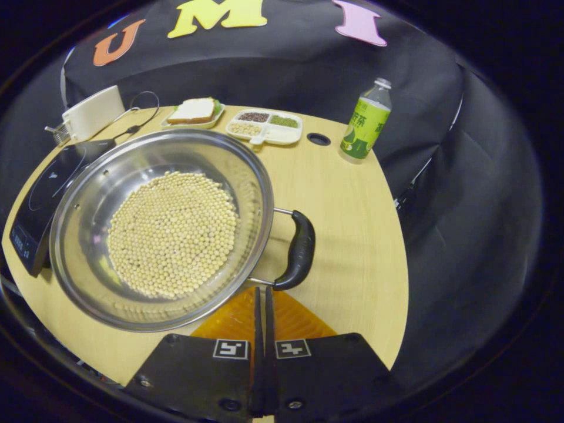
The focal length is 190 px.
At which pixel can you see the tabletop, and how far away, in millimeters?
(346, 235), 247 millimeters

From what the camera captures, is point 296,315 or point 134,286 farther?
point 134,286

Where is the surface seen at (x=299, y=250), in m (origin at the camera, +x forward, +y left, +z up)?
(0.143, -0.014, -0.034)

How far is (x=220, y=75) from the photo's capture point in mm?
459

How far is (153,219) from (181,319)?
166 millimetres

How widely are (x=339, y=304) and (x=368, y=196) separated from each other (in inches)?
8.03

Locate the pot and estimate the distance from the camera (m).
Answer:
[158,226], 0.202 m

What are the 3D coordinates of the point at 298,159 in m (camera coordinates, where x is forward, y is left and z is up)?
(0.336, -0.032, 0.108)

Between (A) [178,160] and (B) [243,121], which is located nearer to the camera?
(A) [178,160]

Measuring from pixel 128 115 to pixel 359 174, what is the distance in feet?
2.478

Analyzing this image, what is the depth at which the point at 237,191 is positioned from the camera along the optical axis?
23.3cm

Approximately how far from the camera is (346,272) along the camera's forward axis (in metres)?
0.213

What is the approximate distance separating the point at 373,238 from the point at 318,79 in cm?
57.1

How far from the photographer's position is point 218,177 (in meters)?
0.248

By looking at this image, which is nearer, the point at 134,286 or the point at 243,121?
the point at 134,286

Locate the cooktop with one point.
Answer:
[44, 193]

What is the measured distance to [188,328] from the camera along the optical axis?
144mm

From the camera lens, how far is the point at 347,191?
30.0 centimetres

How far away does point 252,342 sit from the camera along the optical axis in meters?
0.070

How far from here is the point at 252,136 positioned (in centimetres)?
34.3
